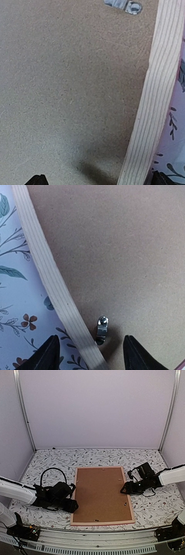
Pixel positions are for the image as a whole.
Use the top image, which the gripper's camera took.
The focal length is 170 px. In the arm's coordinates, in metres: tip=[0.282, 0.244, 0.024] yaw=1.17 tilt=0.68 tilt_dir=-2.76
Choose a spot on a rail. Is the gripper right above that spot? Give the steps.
Rail: at (161, 76)
Spot straight below the gripper: (108, 175)
Error right in the image ≈ 0.035 m
Error up in the image ≈ 0.061 m
Image right, in the arm's axes = (cos(yaw), sin(yaw)) = (cos(1.17), sin(1.17)) = (0.390, 0.921)
Image up, in the arm's axes = (-sin(yaw), cos(yaw)) = (-0.921, 0.390)
Move = error right · image right + error up · image up = 0.035 · (0.390, 0.921) + 0.061 · (-0.921, 0.390) = (-0.043, 0.056) m
New position = tip + move = (0.282, 0.244) + (-0.043, 0.056) = (0.239, 0.300) m
Length of the move = √((-0.043)² + 0.056²) = 0.071 m
Lined up (within 0.02 m)? 0.071 ≥ 0.02, so no
